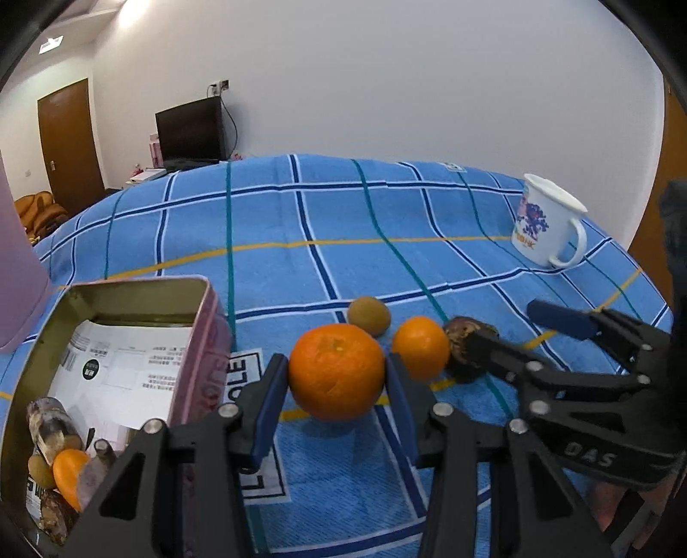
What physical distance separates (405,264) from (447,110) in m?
1.080

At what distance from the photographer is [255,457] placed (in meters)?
0.064

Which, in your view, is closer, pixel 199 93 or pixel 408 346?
pixel 408 346

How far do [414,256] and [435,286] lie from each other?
0.145ft

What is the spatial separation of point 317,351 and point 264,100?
159.2 cm

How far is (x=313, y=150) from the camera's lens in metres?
1.265

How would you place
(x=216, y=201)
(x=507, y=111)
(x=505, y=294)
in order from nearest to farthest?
(x=505, y=294), (x=216, y=201), (x=507, y=111)

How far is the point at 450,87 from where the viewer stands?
2.580 ft

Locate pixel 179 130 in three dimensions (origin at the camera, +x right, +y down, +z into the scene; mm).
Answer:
(-1112, -1156, 1339)

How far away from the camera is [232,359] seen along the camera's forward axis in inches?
6.13

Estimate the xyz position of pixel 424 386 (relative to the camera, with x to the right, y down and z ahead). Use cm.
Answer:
(3.3, 3.5, 9.1)

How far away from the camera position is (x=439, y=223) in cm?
29.8

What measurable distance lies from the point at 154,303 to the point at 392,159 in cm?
124.4

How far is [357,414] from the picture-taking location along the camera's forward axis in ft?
0.344

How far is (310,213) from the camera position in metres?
0.269

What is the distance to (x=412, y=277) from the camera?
22.4 cm

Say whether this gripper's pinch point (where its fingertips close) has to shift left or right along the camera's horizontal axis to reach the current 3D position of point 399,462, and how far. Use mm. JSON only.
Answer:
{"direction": "right", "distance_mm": 33}

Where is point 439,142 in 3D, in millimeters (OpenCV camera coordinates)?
(467, -683, 979)

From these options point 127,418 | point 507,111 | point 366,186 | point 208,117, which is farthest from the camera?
point 208,117

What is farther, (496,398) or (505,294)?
(505,294)

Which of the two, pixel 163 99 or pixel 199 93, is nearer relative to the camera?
pixel 199 93

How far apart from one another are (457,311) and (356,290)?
8.4cm

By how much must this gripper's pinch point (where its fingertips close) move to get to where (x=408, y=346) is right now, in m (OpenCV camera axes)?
(0.040, -0.006, 0.007)

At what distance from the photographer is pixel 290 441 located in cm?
12.0

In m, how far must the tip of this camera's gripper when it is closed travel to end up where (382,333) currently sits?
0.054

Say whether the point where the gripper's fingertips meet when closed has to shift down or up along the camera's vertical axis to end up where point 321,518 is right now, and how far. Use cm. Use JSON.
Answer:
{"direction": "down", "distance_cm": 7.1}

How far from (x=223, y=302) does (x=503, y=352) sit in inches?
7.47
